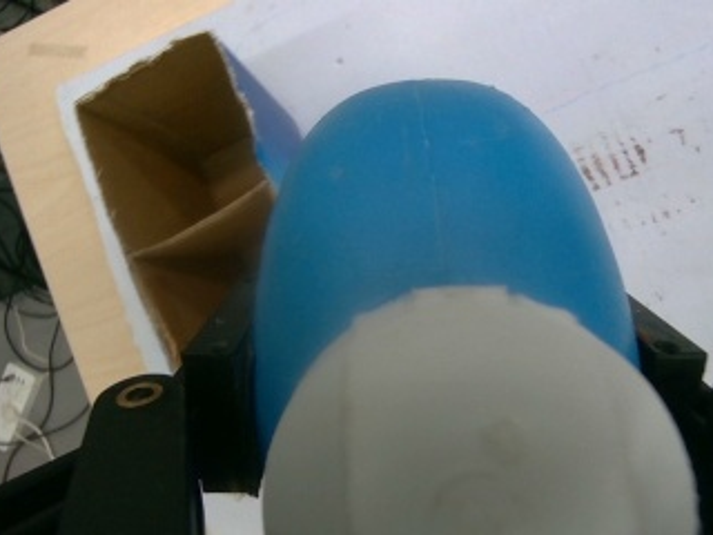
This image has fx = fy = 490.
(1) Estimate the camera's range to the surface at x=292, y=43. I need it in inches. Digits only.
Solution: 17.3
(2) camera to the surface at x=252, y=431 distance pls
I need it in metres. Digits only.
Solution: 0.088
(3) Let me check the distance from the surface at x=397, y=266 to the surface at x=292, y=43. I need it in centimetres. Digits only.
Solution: 41.9
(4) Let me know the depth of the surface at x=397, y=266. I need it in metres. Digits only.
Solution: 0.077
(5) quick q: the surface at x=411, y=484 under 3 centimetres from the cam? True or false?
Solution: False
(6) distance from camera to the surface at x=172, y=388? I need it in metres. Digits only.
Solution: 0.082
